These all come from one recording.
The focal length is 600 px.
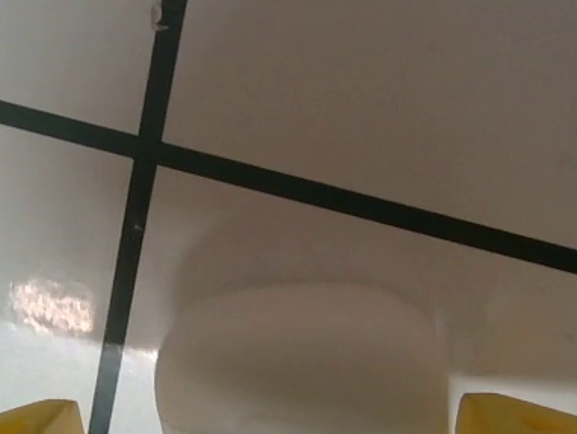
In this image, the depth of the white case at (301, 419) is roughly 99 mm.
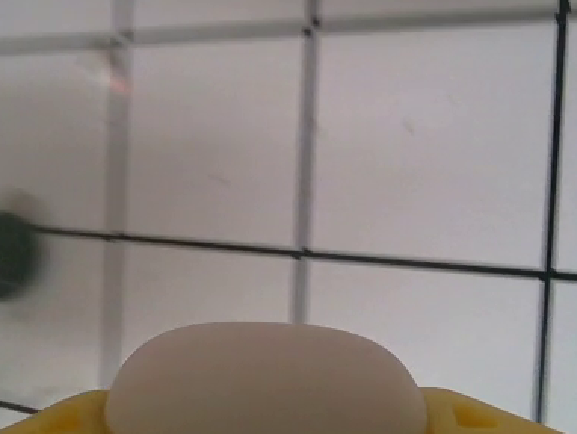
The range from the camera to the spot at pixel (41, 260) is 315 mm.
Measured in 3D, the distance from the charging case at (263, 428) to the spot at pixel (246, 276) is 206 mm.
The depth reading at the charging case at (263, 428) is 72 mm.
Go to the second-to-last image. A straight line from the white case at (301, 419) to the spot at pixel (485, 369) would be 33 mm long.
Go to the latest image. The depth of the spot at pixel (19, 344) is 323 mm.
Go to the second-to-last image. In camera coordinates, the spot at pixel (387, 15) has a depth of 87 mm.
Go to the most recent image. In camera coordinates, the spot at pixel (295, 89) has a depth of 266 mm.
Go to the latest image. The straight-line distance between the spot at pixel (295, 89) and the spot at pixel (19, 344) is 206 mm.
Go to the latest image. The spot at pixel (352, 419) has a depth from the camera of 73 mm.
